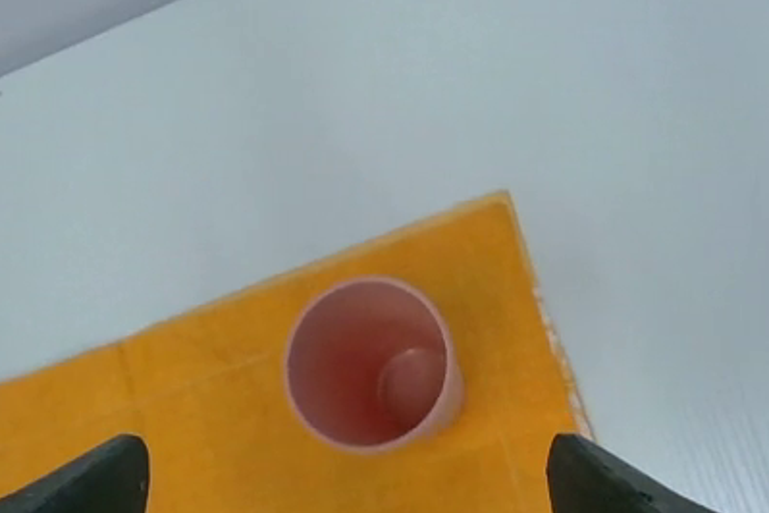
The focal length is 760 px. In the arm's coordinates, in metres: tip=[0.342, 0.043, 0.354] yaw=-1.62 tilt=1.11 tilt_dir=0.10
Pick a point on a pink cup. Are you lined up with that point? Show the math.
Pink cup: pixel (371, 365)
Spot straight below the gripper: (507, 489)
Offset right in the picture ≈ -0.082 m
Offset up in the picture ≈ 0.078 m
Picture right, in the arm's axes = (cos(yaw), sin(yaw)) = (cos(-1.62), sin(-1.62)) = (-0.049, -0.999)
Picture up, in the arm's axes = (-sin(yaw), cos(yaw)) = (0.999, -0.049)
Move = offset right * picture right + offset up * picture up = -0.082 * (-0.049, -0.999) + 0.078 * (0.999, -0.049) = (0.082, 0.078) m
New position = tip + move = (0.342, 0.043) + (0.082, 0.078) = (0.424, 0.121) m
Length of the move = sqrt(0.082^2 + 0.078^2) = 0.113 m
Lined up (within 0.02 m)? 0.113 >= 0.02, so no
